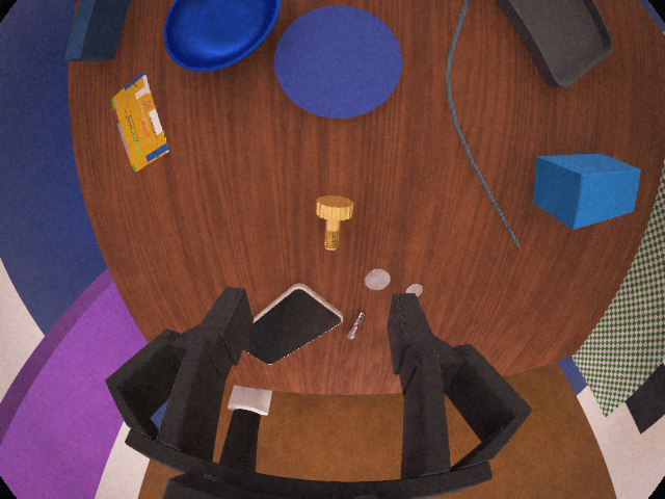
Between the phone at pixel 290,323 and the spot at 169,74, the one that lies farther from the camera is the phone at pixel 290,323.
In camera coordinates, the bolt at pixel 334,211 has a depth of 17.9 cm.
The coin at pixel 377,279 lies at roughly 24.0 cm from the camera.
distance from the bolt at pixel 334,211 to the bowl at pixel 217,31 is roughly 17.5 cm
